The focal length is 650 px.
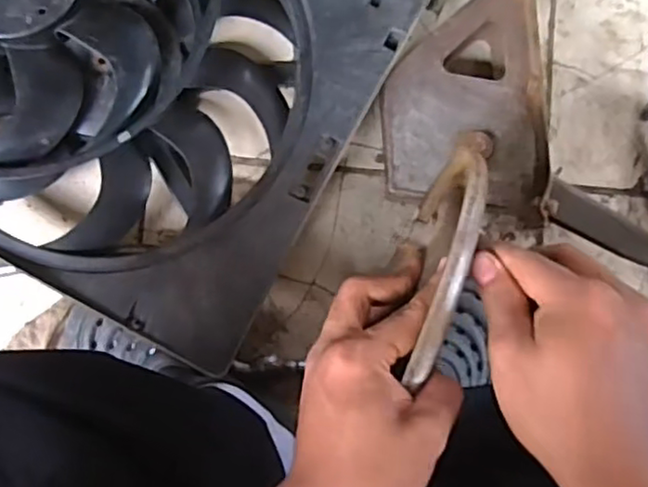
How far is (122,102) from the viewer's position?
21.92 inches

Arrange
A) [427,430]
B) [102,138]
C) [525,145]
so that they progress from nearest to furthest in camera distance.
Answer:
[427,430]
[102,138]
[525,145]

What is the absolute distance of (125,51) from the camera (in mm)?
565

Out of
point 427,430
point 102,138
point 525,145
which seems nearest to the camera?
point 427,430

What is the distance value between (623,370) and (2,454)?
0.32 m

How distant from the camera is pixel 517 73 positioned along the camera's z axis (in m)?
0.62

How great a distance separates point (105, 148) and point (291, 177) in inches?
6.78

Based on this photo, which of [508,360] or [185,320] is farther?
[185,320]

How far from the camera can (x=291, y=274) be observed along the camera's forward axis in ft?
2.19

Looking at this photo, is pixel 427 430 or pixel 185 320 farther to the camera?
pixel 185 320

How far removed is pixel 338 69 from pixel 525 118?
0.17m

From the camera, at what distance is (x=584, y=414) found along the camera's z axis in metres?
0.34

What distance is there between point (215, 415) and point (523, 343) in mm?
272

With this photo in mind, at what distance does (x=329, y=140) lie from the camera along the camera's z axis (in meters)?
0.61

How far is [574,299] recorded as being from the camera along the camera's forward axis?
0.35 meters

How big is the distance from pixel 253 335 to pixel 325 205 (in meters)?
0.15

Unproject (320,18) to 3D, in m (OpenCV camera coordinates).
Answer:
(-0.007, -0.213, 0.615)

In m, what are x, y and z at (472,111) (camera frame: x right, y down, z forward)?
(0.128, -0.120, 0.618)

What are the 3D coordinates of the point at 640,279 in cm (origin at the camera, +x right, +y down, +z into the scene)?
(30.1, 3.4, 70.1)

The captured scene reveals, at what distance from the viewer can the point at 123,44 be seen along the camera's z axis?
0.57m

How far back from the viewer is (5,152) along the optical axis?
0.54 meters

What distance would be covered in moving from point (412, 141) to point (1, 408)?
0.42 m
